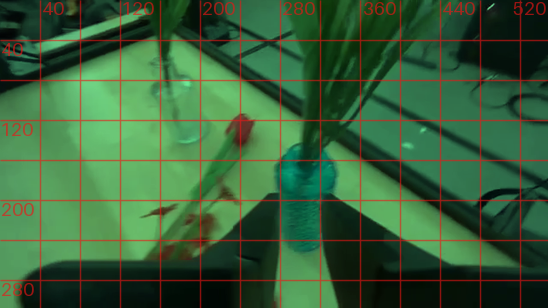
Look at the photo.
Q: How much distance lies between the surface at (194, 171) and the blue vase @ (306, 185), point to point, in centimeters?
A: 22.0
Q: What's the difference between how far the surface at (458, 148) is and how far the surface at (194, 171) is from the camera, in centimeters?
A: 108.0
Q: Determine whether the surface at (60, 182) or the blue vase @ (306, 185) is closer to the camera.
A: blue vase @ (306, 185)
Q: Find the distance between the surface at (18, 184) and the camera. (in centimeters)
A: 39.4
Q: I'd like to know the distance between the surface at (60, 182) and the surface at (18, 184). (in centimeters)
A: 6.2
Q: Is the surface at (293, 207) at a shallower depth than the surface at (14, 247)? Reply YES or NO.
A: YES
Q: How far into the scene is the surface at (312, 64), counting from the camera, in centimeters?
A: 15.6
